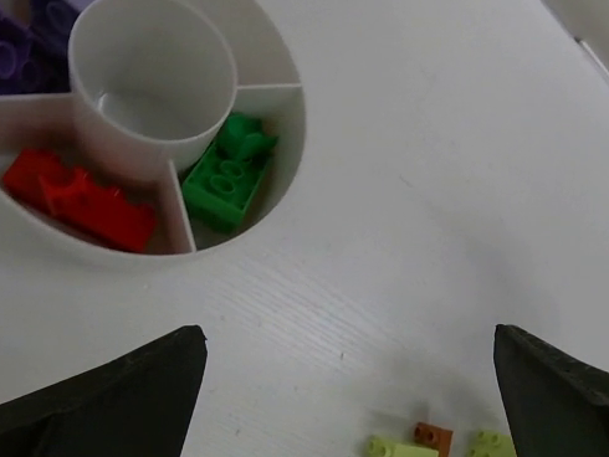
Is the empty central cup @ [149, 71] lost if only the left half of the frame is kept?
no
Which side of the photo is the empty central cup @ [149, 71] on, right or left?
left
